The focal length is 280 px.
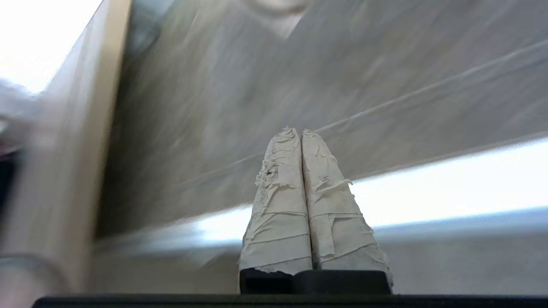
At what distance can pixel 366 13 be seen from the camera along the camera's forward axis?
0.296 m

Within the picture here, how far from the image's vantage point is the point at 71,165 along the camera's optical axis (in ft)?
1.633

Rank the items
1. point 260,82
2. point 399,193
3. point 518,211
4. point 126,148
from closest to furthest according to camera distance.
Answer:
point 518,211, point 399,193, point 260,82, point 126,148

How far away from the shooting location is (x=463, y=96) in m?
0.212

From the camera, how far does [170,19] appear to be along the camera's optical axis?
0.750 m

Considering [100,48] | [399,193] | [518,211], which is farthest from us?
[100,48]

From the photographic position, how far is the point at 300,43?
0.358 m

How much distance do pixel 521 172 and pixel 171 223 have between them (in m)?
0.466

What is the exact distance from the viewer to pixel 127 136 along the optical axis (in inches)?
29.06

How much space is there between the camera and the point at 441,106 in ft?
0.730

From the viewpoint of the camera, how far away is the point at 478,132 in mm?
201

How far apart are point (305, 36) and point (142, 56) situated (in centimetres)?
66.1

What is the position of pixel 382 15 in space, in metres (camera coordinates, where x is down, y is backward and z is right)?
(-0.143, -0.281, 0.110)

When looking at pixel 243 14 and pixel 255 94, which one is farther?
pixel 243 14

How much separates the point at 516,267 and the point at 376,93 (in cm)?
17.0

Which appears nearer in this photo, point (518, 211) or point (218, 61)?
point (518, 211)

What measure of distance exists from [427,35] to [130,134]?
0.714 m

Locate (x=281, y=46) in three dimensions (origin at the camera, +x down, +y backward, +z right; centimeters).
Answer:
(-15.0, -38.2, 0.9)

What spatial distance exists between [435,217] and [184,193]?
37.8cm

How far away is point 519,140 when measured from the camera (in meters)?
0.184

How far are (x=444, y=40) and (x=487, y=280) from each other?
18.9 cm

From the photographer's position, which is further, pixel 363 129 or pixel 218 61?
pixel 218 61

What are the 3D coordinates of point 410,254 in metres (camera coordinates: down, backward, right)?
(0.081, -0.219, 0.108)
